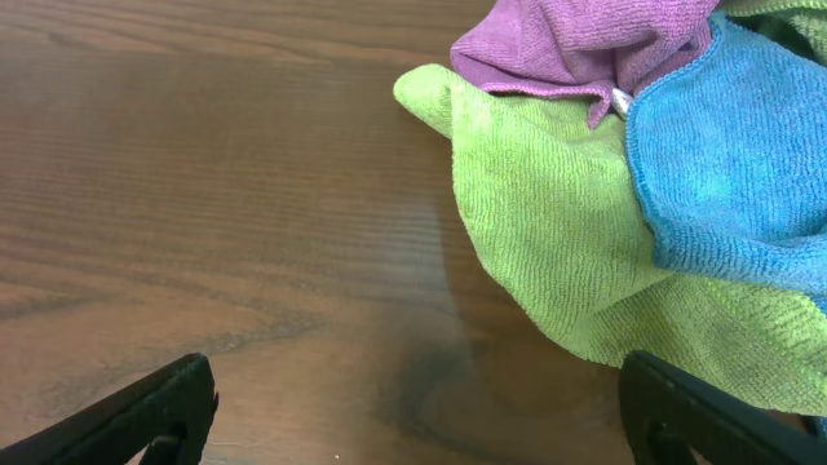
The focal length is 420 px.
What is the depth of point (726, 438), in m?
0.06
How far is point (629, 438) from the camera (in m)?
0.09
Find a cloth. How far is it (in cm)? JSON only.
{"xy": [549, 211], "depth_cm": 16.4}
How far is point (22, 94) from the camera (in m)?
0.27
